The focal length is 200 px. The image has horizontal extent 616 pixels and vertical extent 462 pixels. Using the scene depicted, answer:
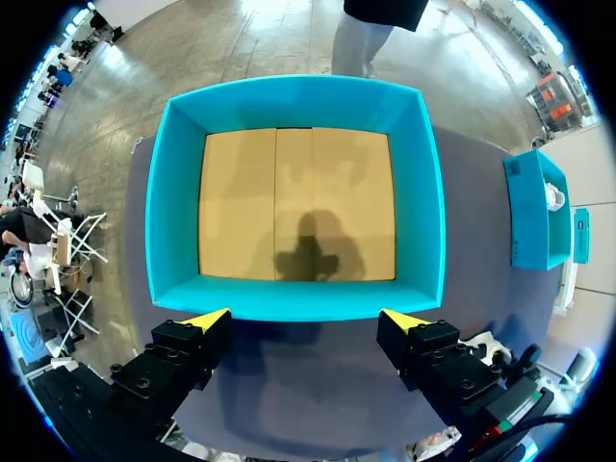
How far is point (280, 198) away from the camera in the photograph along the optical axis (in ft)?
1.109

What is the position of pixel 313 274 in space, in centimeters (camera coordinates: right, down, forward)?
(1.2, 6.6, 33.8)

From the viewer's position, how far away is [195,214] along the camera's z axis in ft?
1.080

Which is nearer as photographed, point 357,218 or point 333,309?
point 333,309

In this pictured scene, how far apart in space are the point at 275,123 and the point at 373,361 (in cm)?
49.8

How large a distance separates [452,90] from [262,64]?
4.652 feet

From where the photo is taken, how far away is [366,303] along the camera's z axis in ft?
0.753

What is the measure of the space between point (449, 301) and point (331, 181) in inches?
14.07

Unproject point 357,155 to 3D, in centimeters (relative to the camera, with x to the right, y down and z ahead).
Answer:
(9.2, -14.4, 33.8)

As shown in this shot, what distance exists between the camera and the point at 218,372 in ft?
1.121

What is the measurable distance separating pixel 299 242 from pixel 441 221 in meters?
0.220

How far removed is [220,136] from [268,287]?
0.294 m

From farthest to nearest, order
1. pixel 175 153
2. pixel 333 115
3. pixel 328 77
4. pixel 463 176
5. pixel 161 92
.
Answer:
1. pixel 161 92
2. pixel 463 176
3. pixel 333 115
4. pixel 175 153
5. pixel 328 77

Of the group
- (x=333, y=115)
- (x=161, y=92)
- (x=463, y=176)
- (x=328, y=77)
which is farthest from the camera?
(x=161, y=92)

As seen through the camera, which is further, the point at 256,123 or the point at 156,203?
the point at 256,123

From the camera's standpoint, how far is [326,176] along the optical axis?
1.109 ft

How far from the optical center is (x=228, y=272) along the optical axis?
1.109ft

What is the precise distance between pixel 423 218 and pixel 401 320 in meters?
0.203

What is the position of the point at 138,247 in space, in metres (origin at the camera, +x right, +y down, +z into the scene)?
(-0.377, 0.027, 0.342)

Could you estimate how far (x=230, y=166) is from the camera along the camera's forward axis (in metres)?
0.337

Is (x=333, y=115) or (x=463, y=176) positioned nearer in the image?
(x=333, y=115)

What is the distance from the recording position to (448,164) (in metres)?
0.345

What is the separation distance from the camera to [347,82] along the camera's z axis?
0.683 feet
